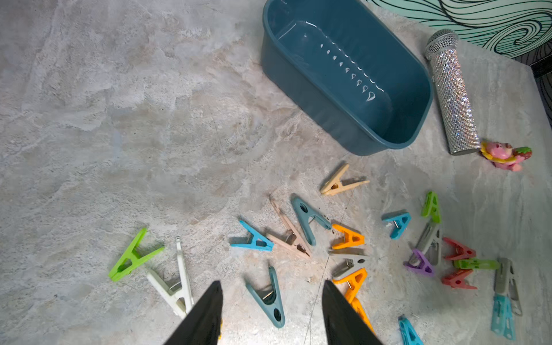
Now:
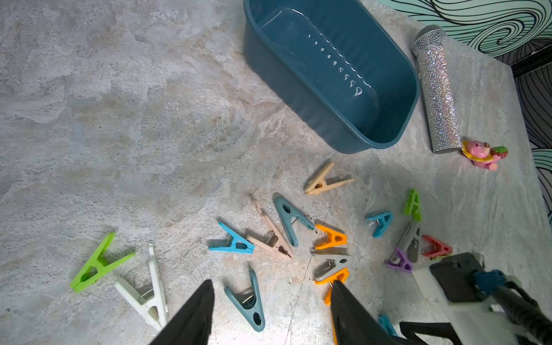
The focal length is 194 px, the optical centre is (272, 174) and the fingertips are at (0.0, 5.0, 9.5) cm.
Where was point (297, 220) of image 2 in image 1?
[314, 220]
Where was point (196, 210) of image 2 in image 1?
[219, 208]
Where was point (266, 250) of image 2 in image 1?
[285, 248]
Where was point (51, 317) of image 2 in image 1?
[91, 304]
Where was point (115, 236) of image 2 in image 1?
[147, 232]
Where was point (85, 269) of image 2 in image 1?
[121, 261]
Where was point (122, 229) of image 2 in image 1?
[153, 226]
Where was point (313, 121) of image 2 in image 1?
[328, 125]
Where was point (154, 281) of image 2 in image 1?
[182, 274]
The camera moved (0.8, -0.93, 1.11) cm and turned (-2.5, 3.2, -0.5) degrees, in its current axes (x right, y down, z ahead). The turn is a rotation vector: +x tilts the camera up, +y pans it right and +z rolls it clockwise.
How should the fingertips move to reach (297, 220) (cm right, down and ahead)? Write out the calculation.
Match in image 1: (314, 220)
Lens distortion: small
Corrected for the turn = (314, 220) rotated by (2.5, -3.2, 0.5) degrees = (302, 211)
Parallax in y = 211 - 220 = -9 px, too small to triangulate
Depth ≈ 24.6 cm
Right of the camera ≈ 3.2 cm
Down from the camera ≈ 5.4 cm
From the fingertips = (right, down, depth) - fingertips = (3.2, 5.4, 24.6) - (0.0, 5.0, 9.5) = (3.2, 0.4, 15.1) cm
Would closing now pinch that exact spot? no
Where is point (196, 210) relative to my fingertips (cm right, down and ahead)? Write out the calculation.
Match in image 1: (219, 208)
Lens distortion: small
Corrected for the turn = (219, 208) rotated by (2.5, -3.2, 0.5) degrees = (207, 199)
Parallax in x = 207 - 196 = 11 px
Pixels from centre = 207 - 272 = -65 px
Depth = (focal length · move right - pixels from centre · move ahead) / parallax = (194 · 0.8 - (-65) · 1.11) / 11 = (155.2 - (-72.15)) / 11 = 227.35 / 11 = 20.7 cm
Right of the camera ≈ -8.1 cm
Down from the camera ≈ 3.5 cm
From the fingertips = (right, down, depth) - fingertips = (-8.1, 3.5, 20.7) - (0.0, 5.0, 9.5) = (-8.1, -1.5, 11.2) cm
Would closing now pinch that exact spot? no
